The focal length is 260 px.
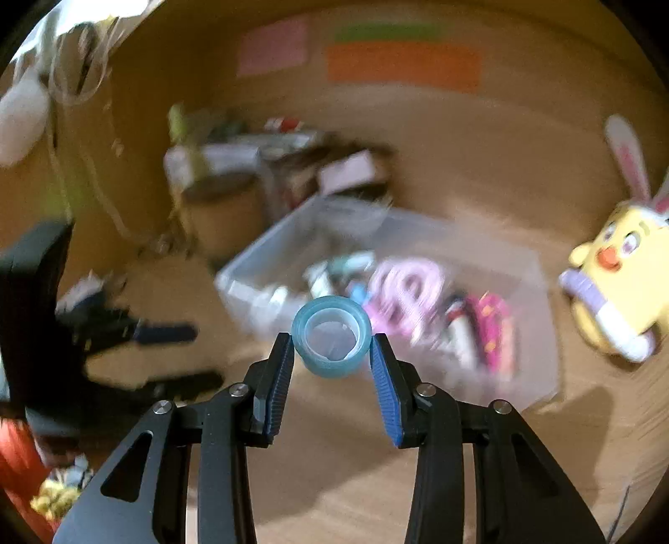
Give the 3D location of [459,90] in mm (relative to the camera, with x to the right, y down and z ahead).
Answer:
(157, -227, 221)

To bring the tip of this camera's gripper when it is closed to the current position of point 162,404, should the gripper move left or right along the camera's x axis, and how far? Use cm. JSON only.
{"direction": "left", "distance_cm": 5.7}

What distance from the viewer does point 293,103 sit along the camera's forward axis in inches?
13.15

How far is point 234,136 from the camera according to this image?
1.245ft

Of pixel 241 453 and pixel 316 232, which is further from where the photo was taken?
pixel 316 232

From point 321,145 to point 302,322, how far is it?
259 mm

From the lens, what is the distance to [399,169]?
33.2 cm

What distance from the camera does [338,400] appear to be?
0.622 feet

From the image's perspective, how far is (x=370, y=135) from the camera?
0.319 m

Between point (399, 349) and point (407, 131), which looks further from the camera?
point (407, 131)

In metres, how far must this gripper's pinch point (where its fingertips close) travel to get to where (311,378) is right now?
0.092

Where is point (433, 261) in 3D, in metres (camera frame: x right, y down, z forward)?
(0.114, -0.018, 0.268)

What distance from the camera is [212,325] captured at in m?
0.252

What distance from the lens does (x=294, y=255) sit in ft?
0.922

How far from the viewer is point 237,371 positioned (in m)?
0.211

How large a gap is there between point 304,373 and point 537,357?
0.632 ft

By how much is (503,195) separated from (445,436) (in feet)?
1.090

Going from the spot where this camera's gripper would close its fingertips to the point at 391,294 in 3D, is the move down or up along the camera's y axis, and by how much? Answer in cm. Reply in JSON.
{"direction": "up", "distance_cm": 2.1}

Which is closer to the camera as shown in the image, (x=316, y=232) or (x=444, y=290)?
(x=444, y=290)

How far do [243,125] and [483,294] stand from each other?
47.1cm

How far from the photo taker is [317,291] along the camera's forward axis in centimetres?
24.0

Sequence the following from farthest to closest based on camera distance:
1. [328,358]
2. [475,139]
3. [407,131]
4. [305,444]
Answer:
[407,131] → [475,139] → [305,444] → [328,358]

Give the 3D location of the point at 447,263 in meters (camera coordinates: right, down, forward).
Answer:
(0.128, -0.016, 0.261)

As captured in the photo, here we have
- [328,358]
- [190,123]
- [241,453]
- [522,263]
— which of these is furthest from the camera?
[190,123]

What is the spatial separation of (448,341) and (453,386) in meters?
0.053

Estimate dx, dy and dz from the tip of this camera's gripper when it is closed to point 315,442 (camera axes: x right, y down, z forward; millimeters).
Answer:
(-12, 86, 34)

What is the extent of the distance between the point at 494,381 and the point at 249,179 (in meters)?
0.281
